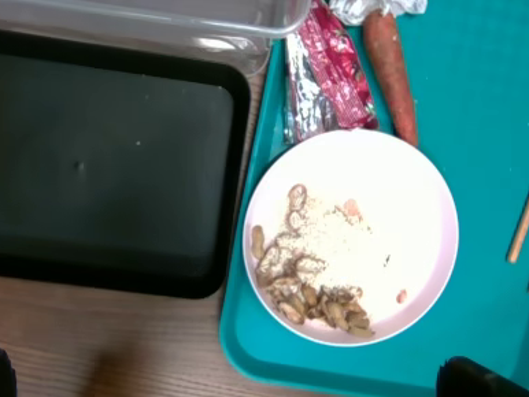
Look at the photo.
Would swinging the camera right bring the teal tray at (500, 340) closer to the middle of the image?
yes

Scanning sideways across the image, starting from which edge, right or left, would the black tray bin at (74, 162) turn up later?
right

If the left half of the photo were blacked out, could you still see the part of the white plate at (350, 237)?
yes

